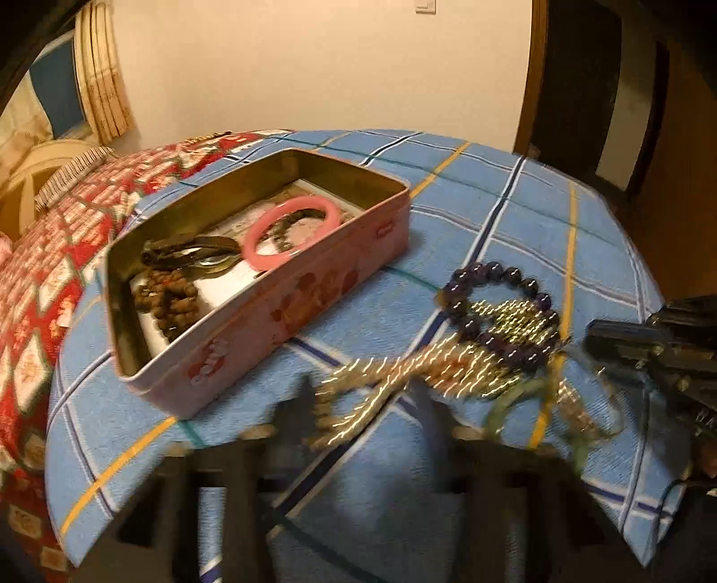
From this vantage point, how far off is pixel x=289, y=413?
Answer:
9 centimeters
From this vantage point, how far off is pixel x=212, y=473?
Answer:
6 centimeters
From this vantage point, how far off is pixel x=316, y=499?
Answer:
10 centimeters
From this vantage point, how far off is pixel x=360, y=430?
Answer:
11 centimeters
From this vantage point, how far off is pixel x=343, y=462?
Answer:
11 centimeters
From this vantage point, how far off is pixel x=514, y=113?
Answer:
80 centimeters
